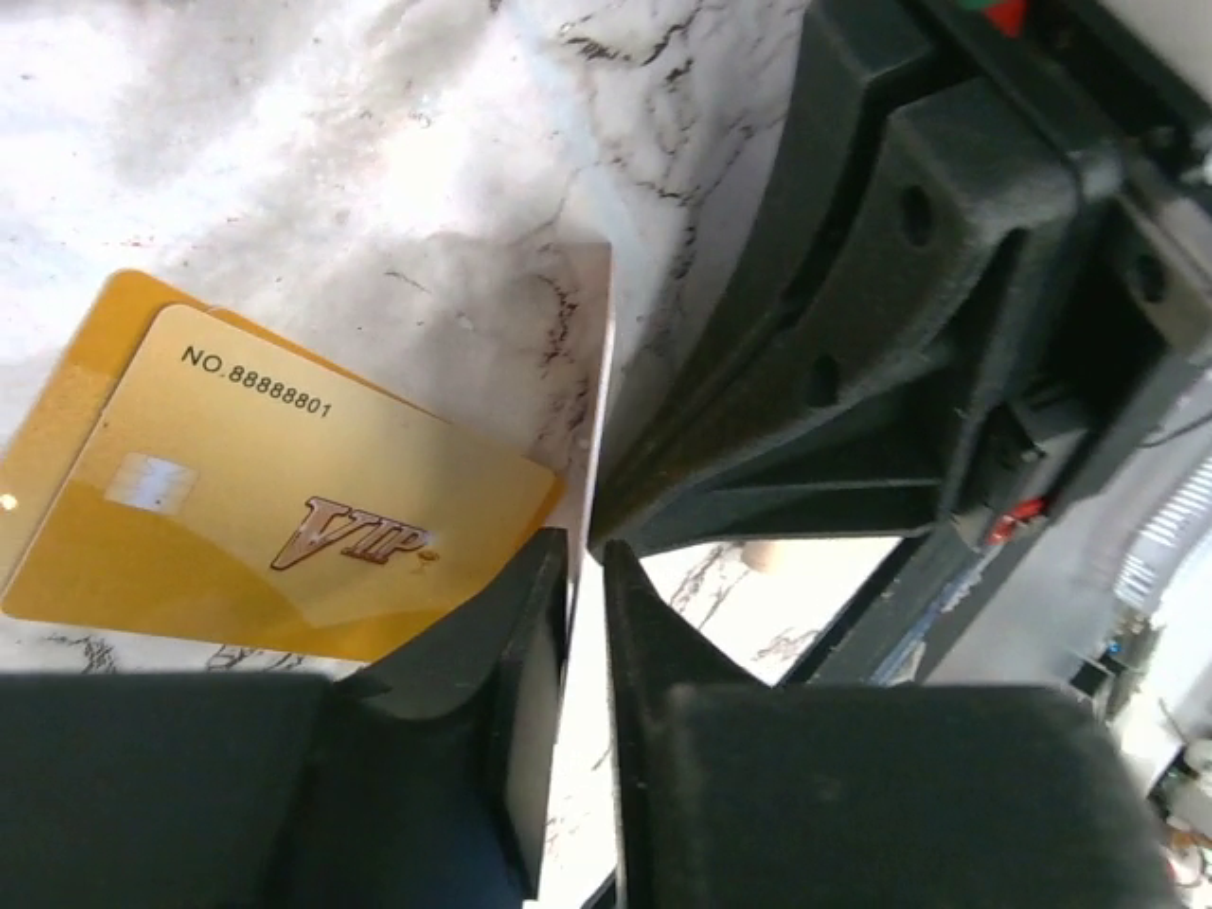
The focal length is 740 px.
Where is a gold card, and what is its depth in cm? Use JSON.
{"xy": [254, 500], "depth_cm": 12.5}
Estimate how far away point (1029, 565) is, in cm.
45.4
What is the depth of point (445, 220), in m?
0.13
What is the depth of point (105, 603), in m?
0.12
